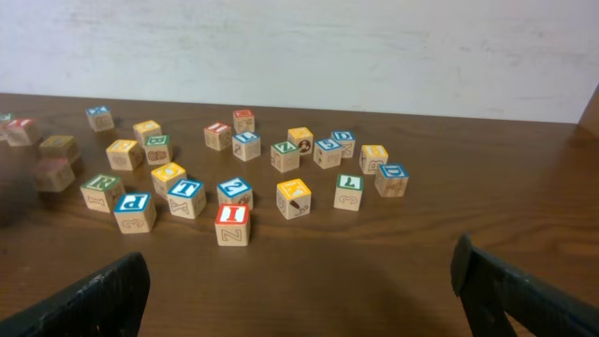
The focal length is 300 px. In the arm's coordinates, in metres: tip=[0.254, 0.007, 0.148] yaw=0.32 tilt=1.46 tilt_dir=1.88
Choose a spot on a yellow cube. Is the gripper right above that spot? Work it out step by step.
Yellow cube: at (169, 173)
Spot straight below the gripper: below the image
Offset right in the image ≈ -0.146 m
Offset up in the image ≈ 0.235 m
Image right, in the arm's axes = (cos(yaw), sin(yaw)) = (cos(0.32), sin(0.32)) = (0.949, 0.315)
Image up, in the arm's axes = (-sin(yaw), cos(yaw)) = (-0.315, 0.949)
Move = offset right × image right + offset up × image up = -0.146 × (0.949, 0.315) + 0.235 × (-0.315, 0.949) = (-0.213, 0.177) m
Goal = tip + move = (0.254, 0.007) + (-0.213, 0.177) = (0.041, 0.184) m
Distance to move = √((-0.213)² + 0.177²) = 0.277 m
Lined up (within 0.02 m)? 0.277 ≥ 0.02, so no
